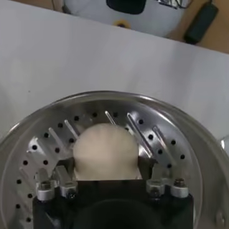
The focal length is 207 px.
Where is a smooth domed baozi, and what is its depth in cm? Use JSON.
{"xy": [106, 149], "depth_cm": 23.5}
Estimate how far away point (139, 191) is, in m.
0.151
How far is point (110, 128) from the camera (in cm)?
24.5
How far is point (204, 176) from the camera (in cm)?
28.4
